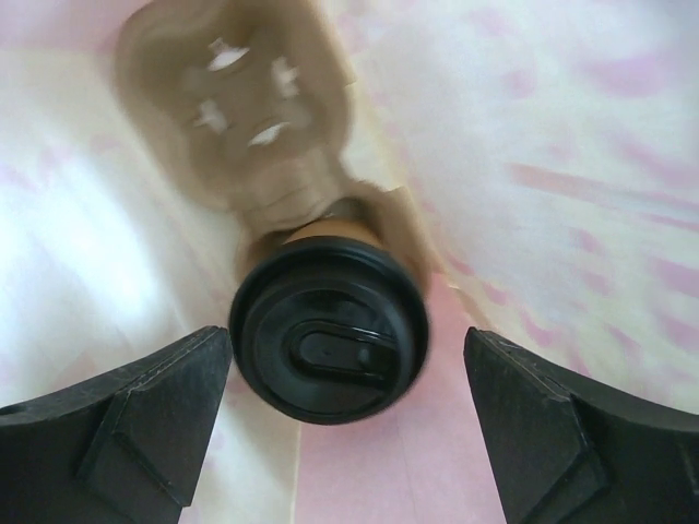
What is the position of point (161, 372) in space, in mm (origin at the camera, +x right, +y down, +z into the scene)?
(-42, 25, 96)

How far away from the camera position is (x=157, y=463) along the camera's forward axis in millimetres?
93

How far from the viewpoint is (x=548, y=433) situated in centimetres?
8.6

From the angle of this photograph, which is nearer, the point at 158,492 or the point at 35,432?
the point at 35,432

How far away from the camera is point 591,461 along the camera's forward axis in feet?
0.235

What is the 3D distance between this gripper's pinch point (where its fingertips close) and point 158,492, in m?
0.075

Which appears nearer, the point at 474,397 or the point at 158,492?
the point at 158,492

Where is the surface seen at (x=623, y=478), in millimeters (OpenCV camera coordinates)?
(41, 32, 63)

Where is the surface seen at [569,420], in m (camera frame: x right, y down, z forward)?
(0.041, 0.030, 0.078)

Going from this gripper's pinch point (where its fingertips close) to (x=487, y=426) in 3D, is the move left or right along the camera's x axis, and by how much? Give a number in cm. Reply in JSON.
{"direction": "right", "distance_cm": 4.3}

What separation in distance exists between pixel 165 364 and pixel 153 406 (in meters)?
0.012

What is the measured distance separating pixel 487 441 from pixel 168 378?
8.9 cm

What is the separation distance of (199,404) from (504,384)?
82 mm

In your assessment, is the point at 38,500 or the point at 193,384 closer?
the point at 38,500

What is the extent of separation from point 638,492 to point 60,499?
84 millimetres

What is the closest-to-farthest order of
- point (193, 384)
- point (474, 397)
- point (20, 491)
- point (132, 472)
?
point (20, 491), point (132, 472), point (193, 384), point (474, 397)

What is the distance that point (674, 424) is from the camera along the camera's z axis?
2.56 inches

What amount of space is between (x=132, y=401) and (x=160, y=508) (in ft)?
0.100

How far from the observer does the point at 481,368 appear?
0.131 m

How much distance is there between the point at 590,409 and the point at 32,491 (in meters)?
0.087

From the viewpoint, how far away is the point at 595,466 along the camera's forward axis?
70 mm

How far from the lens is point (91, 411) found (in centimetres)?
7.1

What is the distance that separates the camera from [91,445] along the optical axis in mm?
69

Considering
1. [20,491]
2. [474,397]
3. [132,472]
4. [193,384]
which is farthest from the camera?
[474,397]

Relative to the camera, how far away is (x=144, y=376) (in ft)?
0.306

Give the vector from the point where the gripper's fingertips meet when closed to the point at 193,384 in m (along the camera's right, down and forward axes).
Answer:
(-0.038, 0.014, -0.035)
